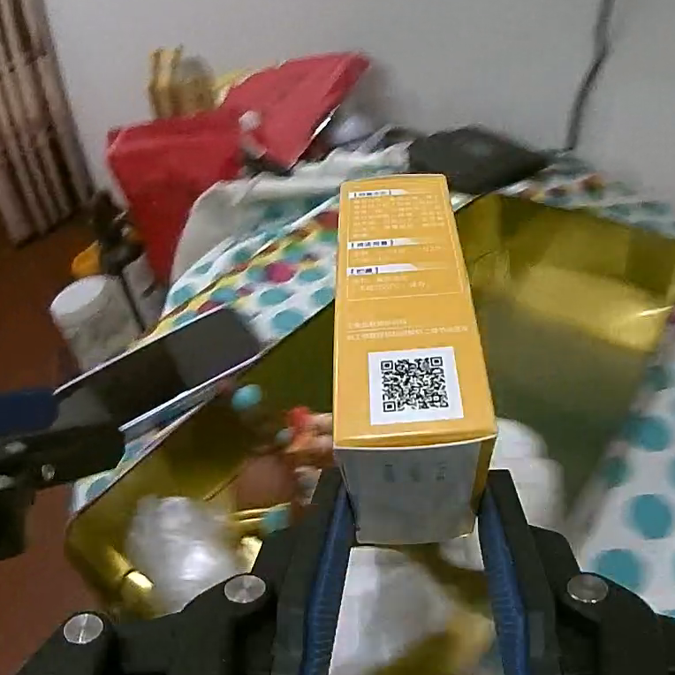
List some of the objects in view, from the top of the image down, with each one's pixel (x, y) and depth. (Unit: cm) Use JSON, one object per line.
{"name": "red bag", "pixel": [160, 168], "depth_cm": 49.1}
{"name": "crumpled white plastic bag", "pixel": [181, 545], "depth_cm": 18.5}

